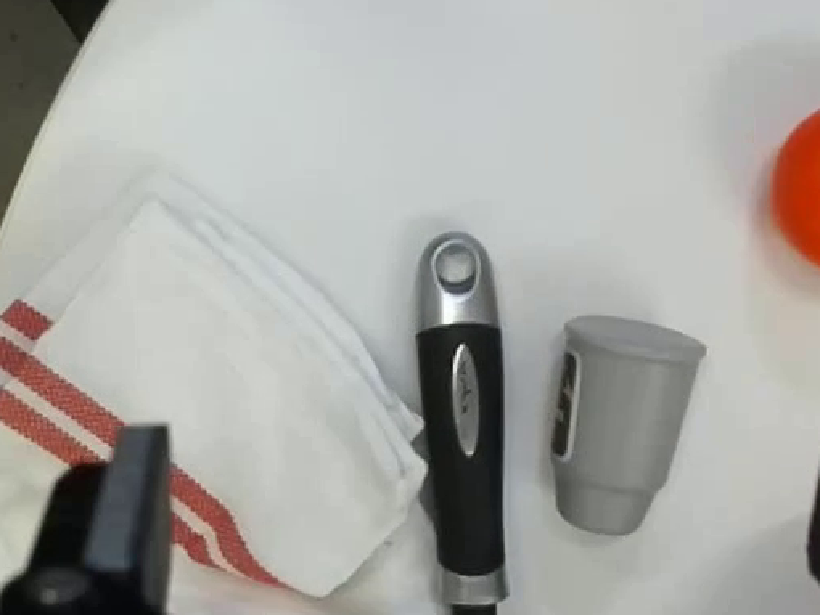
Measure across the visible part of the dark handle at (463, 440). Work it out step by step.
Physical span ≈ 9.0 cm
Endpoints: (458, 324), (469, 575)
Span in the image = √((469 − 458)² + (575 − 324)²) = 251 px
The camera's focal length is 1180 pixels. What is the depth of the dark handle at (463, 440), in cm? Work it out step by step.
Distance from the camera = focal length × physical span / span in the image = 1180 × 9.0 / 251 = 42.3 cm
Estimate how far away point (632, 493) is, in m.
0.397
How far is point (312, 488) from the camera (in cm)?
41.9
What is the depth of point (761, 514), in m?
0.440
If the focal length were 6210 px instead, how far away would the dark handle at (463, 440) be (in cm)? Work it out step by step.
Distance from the camera = focal length × physical span / span in the image = 6210 × 9.0 / 251 = 222.7 cm
